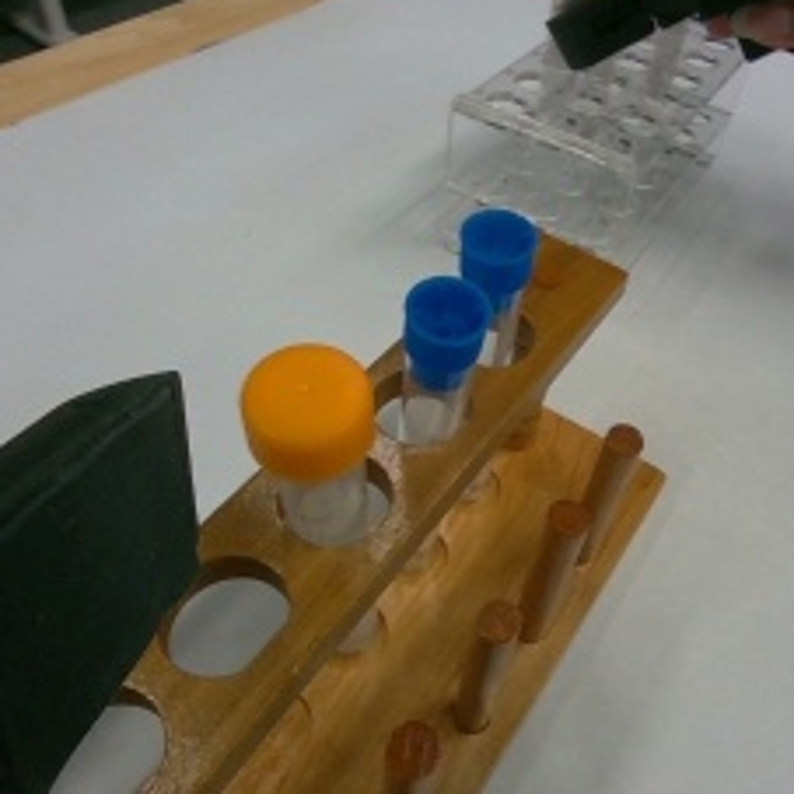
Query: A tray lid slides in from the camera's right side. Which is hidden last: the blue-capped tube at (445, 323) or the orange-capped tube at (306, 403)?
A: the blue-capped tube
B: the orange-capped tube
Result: B
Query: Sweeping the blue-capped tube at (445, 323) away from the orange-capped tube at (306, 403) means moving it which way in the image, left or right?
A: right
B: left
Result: A
